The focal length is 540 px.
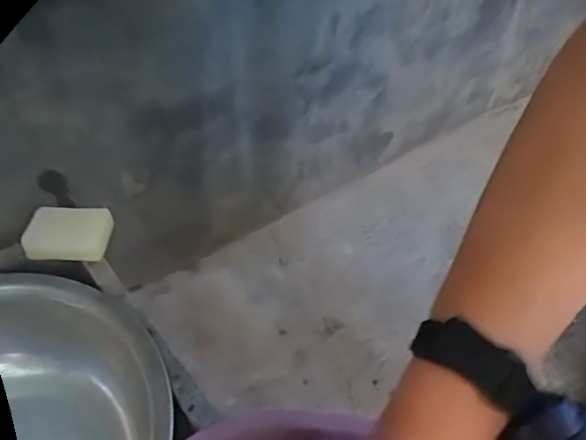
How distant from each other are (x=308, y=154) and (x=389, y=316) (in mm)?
389

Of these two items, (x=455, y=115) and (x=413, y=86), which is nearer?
(x=413, y=86)

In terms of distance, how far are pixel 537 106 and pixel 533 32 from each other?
1.404 meters

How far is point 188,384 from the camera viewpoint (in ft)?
1.780

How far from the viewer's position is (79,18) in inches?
28.68

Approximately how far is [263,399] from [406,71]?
2.524ft

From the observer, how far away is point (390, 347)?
105.7 centimetres

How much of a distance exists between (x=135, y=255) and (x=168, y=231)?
78 millimetres

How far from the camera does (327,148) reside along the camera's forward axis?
1230 mm

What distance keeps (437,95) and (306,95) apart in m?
0.454

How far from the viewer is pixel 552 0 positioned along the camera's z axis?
1458mm

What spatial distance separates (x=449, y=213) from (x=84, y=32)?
0.925 meters

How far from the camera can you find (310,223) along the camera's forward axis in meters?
1.267

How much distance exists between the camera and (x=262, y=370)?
1014 mm

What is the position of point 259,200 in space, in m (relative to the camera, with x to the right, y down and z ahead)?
(-0.074, -0.043, 1.196)

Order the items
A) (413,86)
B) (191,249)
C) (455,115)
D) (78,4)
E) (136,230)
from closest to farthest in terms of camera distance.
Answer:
(78,4), (136,230), (191,249), (413,86), (455,115)

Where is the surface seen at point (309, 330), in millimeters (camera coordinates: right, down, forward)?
(33, 221, 1090)

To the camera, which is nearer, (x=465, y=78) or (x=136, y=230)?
(x=136, y=230)

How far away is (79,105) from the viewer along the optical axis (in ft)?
2.552

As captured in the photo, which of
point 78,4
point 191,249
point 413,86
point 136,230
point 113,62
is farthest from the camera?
point 413,86

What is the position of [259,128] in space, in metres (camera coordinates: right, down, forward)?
(-0.066, -0.176, 1.054)

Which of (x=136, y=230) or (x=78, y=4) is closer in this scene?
(x=78, y=4)

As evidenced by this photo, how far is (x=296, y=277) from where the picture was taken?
117.3 centimetres
